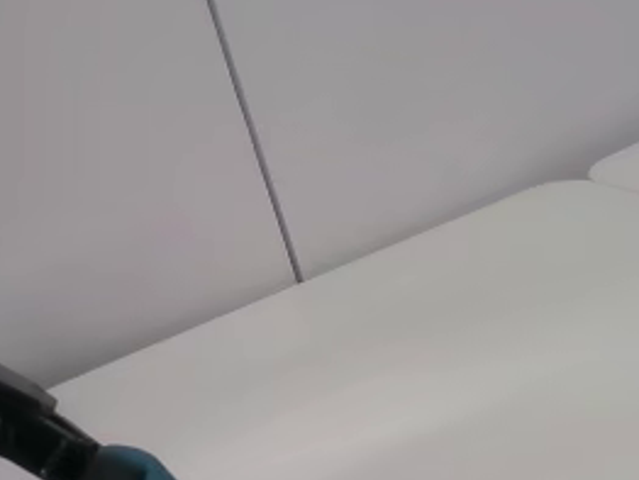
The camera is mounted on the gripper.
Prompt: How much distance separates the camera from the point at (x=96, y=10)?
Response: 80.8 cm

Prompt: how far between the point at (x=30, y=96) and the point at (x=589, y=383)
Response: 35.4 cm

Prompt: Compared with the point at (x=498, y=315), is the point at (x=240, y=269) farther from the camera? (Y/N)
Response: Y

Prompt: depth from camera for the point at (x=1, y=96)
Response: 79.9 cm

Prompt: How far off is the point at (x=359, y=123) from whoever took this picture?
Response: 87.5 cm

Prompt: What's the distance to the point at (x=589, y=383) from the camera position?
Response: 62.4 cm

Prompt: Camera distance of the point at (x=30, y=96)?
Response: 80.5 cm

